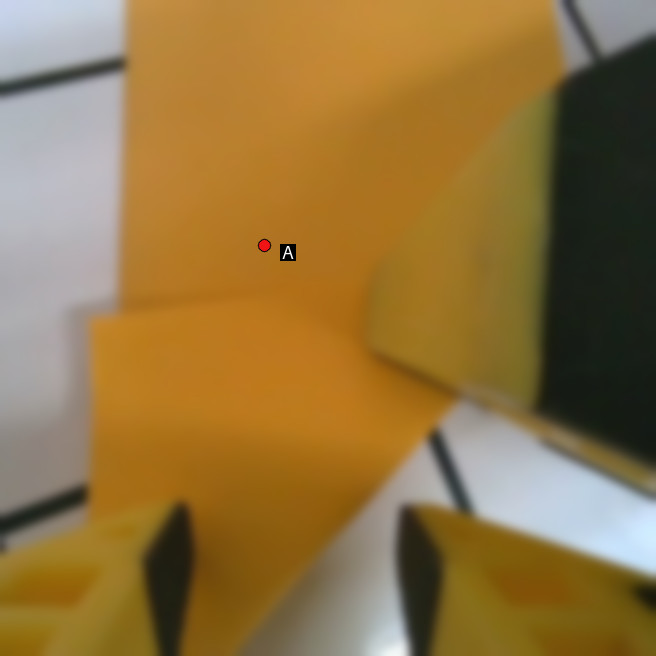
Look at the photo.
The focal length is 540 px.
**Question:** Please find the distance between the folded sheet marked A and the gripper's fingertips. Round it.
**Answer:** 3 in.

